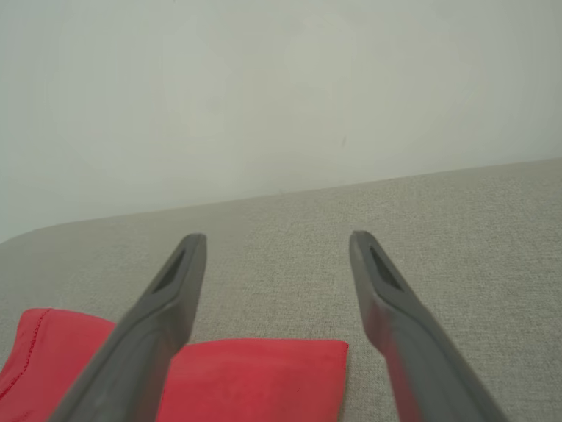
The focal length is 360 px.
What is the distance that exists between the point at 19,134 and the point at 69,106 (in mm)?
148

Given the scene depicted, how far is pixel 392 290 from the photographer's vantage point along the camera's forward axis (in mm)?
84

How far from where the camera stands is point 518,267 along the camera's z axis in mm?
214

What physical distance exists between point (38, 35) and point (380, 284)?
71.5 centimetres

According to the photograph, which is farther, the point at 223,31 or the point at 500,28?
the point at 223,31

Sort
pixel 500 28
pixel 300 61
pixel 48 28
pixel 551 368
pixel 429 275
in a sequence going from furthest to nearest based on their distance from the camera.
pixel 48 28 > pixel 300 61 > pixel 500 28 > pixel 429 275 > pixel 551 368

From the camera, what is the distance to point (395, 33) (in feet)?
1.49

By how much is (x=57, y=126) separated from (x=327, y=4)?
1.671 ft

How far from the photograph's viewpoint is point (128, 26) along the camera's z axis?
0.54 m

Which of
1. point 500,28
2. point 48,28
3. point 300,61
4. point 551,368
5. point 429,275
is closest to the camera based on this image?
point 551,368

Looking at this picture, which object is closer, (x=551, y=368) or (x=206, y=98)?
(x=551, y=368)

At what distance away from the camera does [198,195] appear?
0.64m

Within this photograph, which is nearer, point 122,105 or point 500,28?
point 500,28

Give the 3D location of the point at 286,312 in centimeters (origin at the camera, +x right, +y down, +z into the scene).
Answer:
(0.4, 6.8, 23.9)

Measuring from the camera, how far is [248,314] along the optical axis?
24.9 cm

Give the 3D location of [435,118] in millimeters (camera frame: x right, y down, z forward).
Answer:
(207, -123, 483)

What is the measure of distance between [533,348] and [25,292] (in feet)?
1.51

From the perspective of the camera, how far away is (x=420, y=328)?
0.07m

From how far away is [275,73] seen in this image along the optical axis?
1.692ft

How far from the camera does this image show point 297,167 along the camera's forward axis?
1.869 feet

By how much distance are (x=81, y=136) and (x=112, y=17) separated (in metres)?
0.21

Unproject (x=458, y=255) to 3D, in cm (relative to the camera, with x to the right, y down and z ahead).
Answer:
(12.1, 3.0, 24.0)

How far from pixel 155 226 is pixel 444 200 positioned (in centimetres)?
34.2
